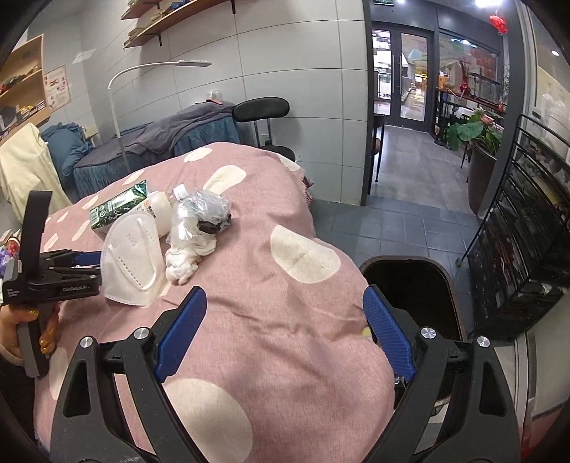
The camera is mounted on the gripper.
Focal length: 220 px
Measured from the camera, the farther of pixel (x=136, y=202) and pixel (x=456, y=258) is pixel (x=456, y=258).
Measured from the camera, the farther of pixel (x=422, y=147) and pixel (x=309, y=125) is pixel (x=422, y=147).
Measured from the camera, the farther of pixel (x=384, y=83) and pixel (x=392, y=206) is pixel (x=384, y=83).
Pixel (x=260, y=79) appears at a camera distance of 41.6in.
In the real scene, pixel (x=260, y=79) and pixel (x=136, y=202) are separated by 45.3in, point to point.
